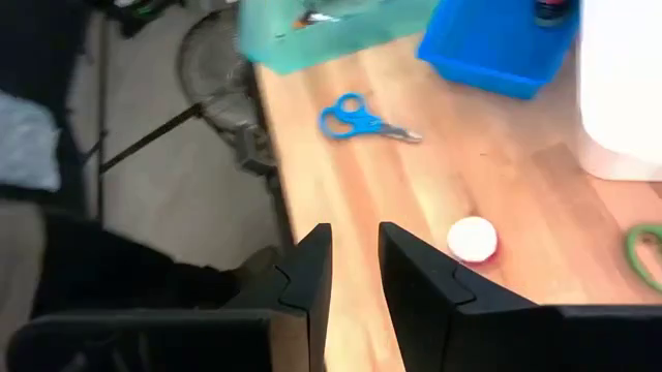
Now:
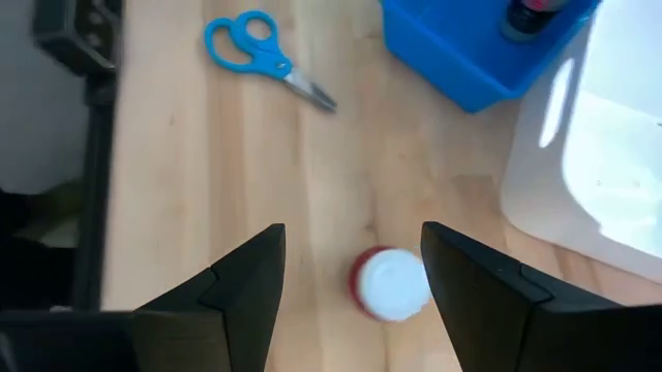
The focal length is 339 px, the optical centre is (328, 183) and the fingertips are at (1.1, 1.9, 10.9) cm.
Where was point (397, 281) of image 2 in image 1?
[473, 237]
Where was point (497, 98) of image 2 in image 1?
[536, 87]
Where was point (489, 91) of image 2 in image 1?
[526, 86]
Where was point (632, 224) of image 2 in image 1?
out of view
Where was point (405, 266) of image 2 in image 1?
[476, 226]
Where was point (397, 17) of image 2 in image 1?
[438, 63]
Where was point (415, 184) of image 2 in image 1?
[499, 171]
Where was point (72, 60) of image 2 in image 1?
[256, 168]
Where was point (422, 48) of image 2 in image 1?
[465, 73]
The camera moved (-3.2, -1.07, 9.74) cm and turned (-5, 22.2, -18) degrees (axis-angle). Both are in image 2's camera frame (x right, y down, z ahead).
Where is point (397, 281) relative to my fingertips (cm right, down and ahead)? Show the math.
In image 1: (473, 237)
Lens distortion: small
Corrected for the turn = (473, 237) rotated by (5, -22.2, 18) degrees = (318, 223)
Parallax in x = 318 - 397 = -79 px
Pixels from centre = 318 - 328 = -10 px
Depth = (focal length * move right - pixels from centre * move ahead) / parallax = (339 * (-3.2) - (-10) * 9.74) / (-79) = (-1084.8 - (-97.4)) / (-79) = -987.4 / (-79) = 12.5 cm
Right of the camera = (x - centre x) * depth / focal length = (397 - 328) * 12.5 / 339 = 2.5 cm
Down from the camera = (y - centre y) * depth / focal length = (281 - 183) * 12.5 / 339 = 3.6 cm
Offset = (right, down, depth) - fingertips = (2.5, 3.6, 12.5) - (1.1, 1.9, 10.9) = (1.4, 1.7, 1.6) cm
Between the fingers? no
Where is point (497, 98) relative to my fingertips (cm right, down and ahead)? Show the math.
In image 1: (536, 87)
Lens distortion: small
Corrected for the turn = (536, 87) rotated by (5, -22.2, 18) degrees = (408, 113)
Parallax in x = 408 - 497 = -89 px
Pixels from centre = 408 - 328 = 80 px
Depth = (focal length * move right - pixels from centre * move ahead) / parallax = (339 * (-3.2) - 80 * 9.74) / (-89) = (-1084.8 - 779.2) / (-89) = -1864 / (-89) = 20.9 cm
Right of the camera = (x - centre x) * depth / focal length = (497 - 328) * 20.9 / 339 = 10.4 cm
Down from the camera = (y - centre y) * depth / focal length = (98 - 183) * 20.9 / 339 = -5.2 cm
Offset = (right, down, depth) - fingertips = (10.4, -5.2, 20.9) - (1.1, 1.9, 10.9) = (9.3, -7.1, 10.0) cm
Between the fingers? no
